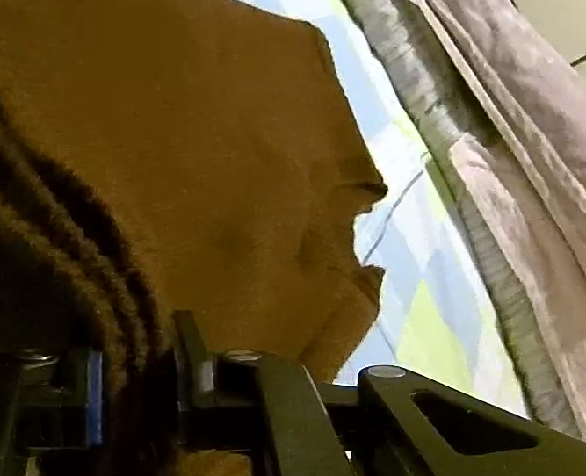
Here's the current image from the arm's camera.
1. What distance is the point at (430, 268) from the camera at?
Measured from the camera, the point at (430, 268) is 59.8 cm away.
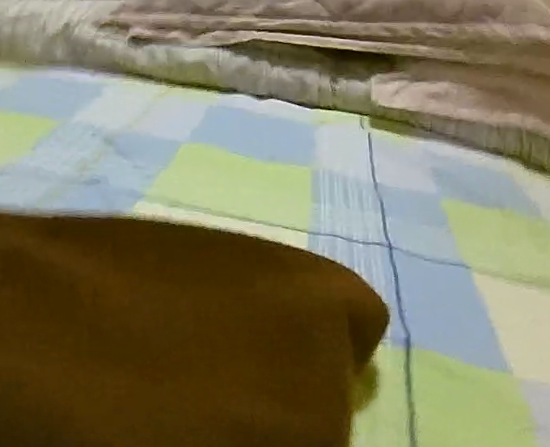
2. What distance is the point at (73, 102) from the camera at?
Measured from the camera, the point at (73, 102) is 67.9 cm away.
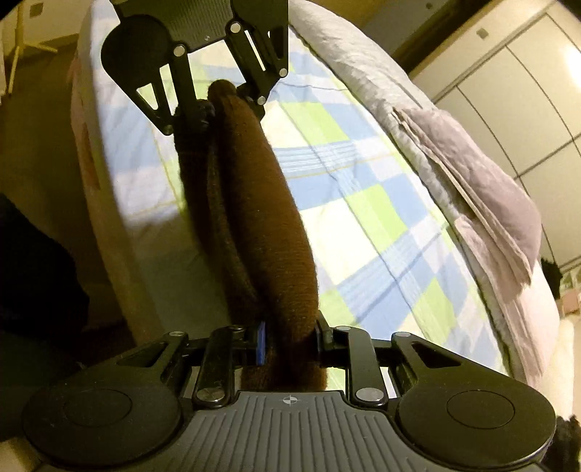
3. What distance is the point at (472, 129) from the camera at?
Measured from the camera, the point at (472, 129) is 156.9 cm away.
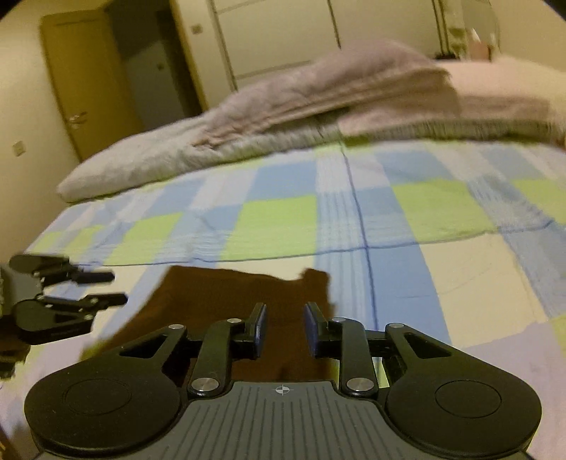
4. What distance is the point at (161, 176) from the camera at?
Measured from the camera, the point at (161, 176) is 70.3 cm away.
